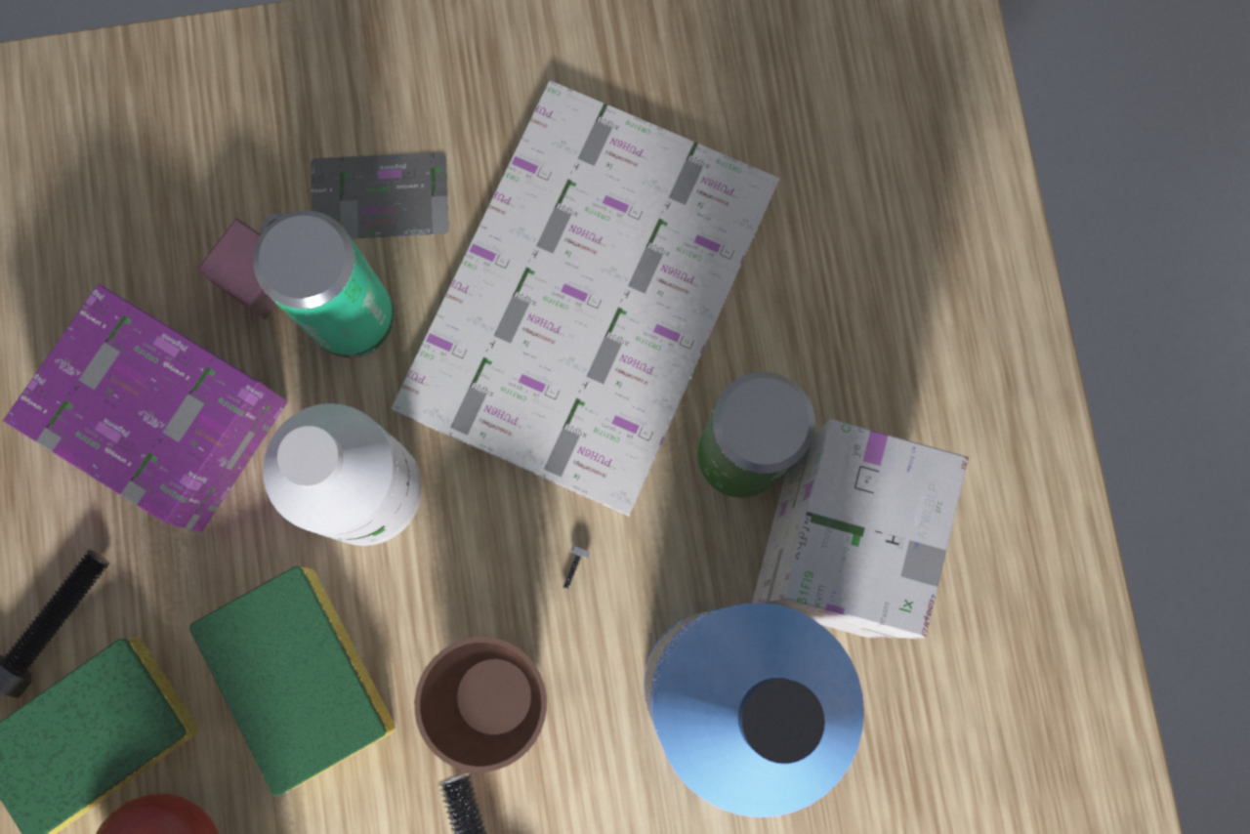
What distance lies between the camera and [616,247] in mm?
809

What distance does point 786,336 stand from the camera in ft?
2.660

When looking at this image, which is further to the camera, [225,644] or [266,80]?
[266,80]

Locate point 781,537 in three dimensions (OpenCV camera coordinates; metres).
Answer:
(0.086, 0.067, 0.718)

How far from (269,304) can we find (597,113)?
237 mm

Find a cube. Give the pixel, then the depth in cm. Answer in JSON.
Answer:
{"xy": [237, 269], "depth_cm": 77.5}

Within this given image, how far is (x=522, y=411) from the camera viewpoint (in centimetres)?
79.2

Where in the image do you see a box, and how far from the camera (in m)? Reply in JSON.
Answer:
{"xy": [862, 532], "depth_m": 0.635}

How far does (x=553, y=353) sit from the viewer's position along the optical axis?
798 millimetres

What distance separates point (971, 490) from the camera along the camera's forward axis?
79.6 centimetres

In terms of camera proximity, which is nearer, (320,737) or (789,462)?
(789,462)

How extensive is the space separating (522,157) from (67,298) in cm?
29.7

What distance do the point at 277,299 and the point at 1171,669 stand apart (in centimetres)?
127.0

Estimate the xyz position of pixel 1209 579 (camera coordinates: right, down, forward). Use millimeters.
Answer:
(709, 197, 1579)

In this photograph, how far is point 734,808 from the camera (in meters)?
0.535

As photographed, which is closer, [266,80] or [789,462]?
[789,462]

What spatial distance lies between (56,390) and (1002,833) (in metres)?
0.602

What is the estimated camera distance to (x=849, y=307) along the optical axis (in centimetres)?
81.4

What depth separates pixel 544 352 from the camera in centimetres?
79.8
